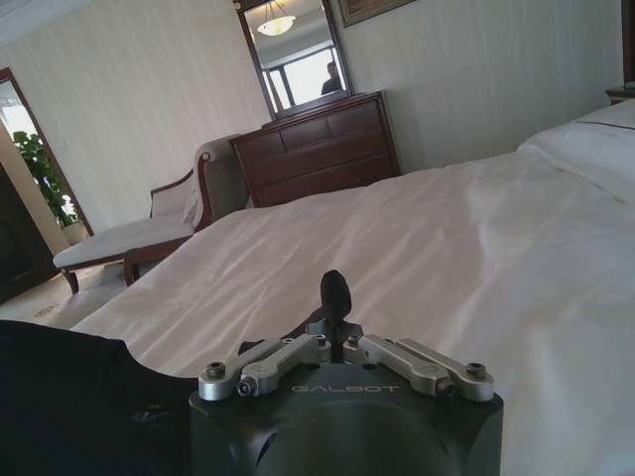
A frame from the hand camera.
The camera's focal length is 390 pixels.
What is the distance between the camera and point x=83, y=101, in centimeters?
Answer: 358 cm
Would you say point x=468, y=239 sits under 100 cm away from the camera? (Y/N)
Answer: Y
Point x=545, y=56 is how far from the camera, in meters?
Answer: 2.68 m
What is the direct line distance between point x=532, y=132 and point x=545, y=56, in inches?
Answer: 20 in
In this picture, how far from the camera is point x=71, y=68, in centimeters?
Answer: 348 cm
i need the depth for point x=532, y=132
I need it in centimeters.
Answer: 286 cm
